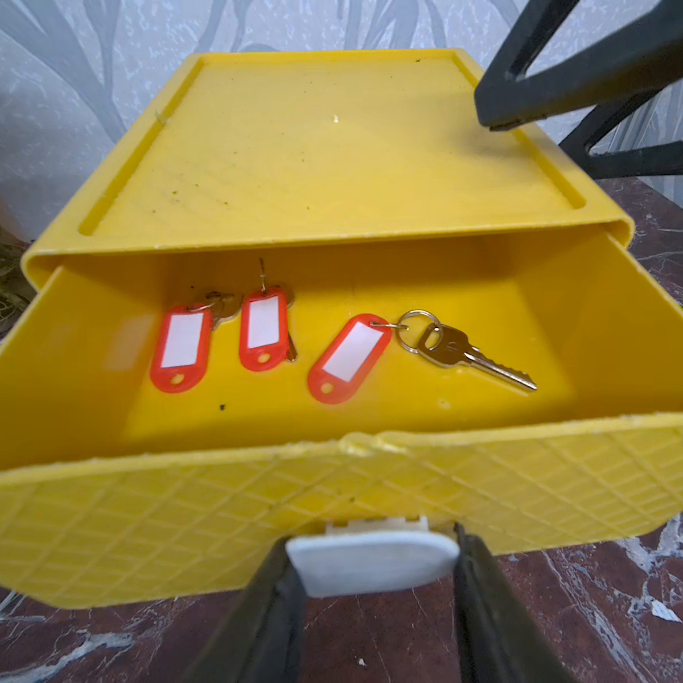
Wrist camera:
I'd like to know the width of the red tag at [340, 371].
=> Approximately 0.022 meters.
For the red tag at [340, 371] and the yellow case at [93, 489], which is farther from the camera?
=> The red tag.
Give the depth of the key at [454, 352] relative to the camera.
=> Approximately 0.170 meters.
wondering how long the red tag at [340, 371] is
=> Approximately 0.049 meters.
